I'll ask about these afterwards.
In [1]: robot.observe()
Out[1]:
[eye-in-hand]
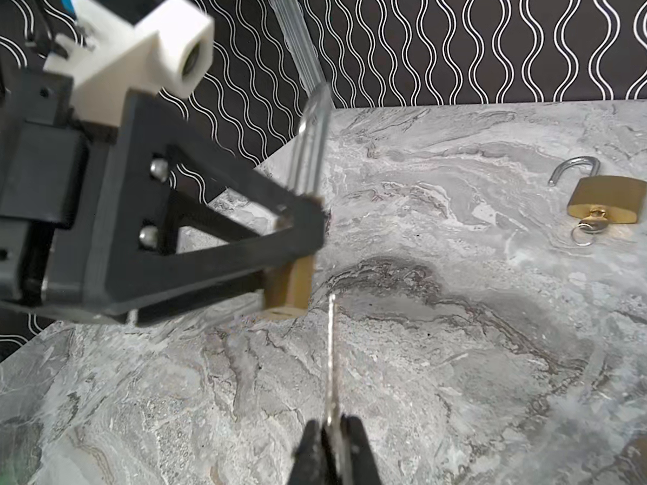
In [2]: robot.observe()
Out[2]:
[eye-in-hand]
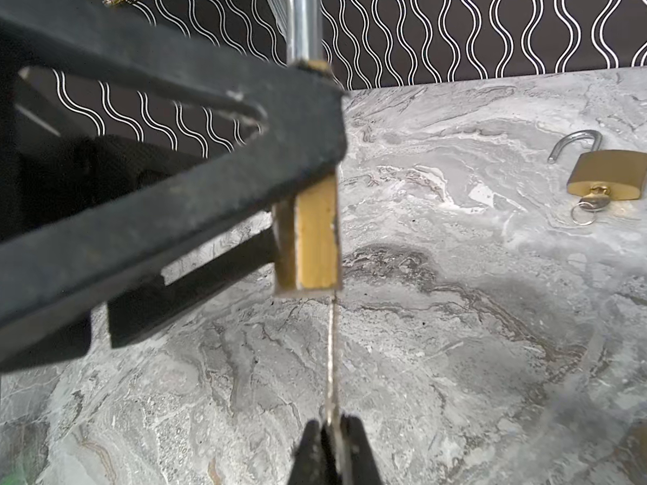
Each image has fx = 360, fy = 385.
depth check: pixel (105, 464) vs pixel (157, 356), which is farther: It would be pixel (157, 356).
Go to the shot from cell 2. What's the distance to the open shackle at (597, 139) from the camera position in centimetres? Estimated at 33 centimeters.
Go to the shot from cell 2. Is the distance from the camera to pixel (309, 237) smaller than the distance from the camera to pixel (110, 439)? yep
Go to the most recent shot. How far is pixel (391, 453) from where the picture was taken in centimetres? Maybe 23 centimeters.
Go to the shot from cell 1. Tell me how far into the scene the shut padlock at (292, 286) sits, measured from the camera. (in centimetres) About 14 centimeters from the camera.
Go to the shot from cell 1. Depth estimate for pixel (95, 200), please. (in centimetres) That's 10 centimeters.
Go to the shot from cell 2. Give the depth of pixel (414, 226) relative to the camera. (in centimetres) 36 centimeters, roughly.
